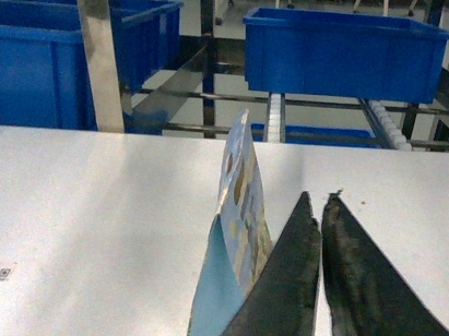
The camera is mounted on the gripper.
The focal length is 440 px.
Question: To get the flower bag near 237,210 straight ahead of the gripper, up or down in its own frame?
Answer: down

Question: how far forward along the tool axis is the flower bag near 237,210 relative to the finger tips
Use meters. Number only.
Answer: 0.157

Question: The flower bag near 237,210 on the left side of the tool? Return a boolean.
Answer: true

